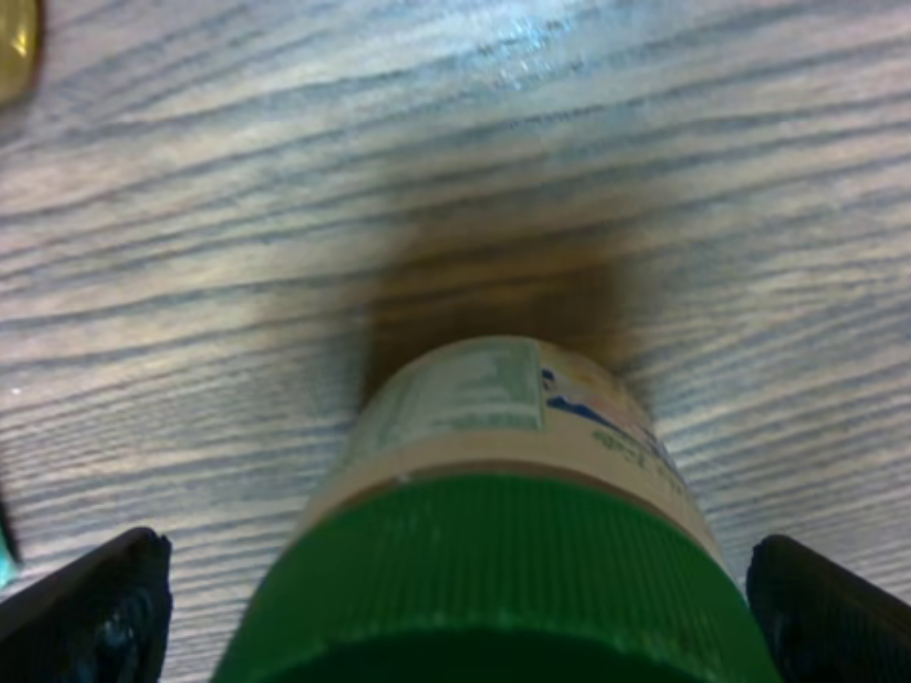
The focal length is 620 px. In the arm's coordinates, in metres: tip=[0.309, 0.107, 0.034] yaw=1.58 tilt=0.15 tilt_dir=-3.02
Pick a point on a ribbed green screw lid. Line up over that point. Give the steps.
Ribbed green screw lid: pixel (483, 577)
Spot straight below the gripper: (478, 447)
Error right in the picture ≈ 0.002 m
Error up in the picture ≈ 0.021 m, ignoring height (the point only appears below the landing spot because of the viewpoint)
Picture right, in the arm's axes = (cos(yaw), sin(yaw)) = (cos(1.58), sin(1.58)) = (-0.009, 1.000)
Picture up, in the arm's axes = (-sin(yaw), cos(yaw)) = (-1.000, -0.009)
Move = error right × picture right + error up × picture up = 0.002 × (-0.009, 1.000) + 0.021 × (-1.000, -0.009) = (-0.021, 0.002) m
Target = tip + move = (0.309, 0.107) + (-0.021, 0.002) = (0.288, 0.109) m
Length of the move = √((-0.021)² + 0.002²) = 0.021 m
Already lined up (within 0.02 m)? 0.021 ≥ 0.02, so no
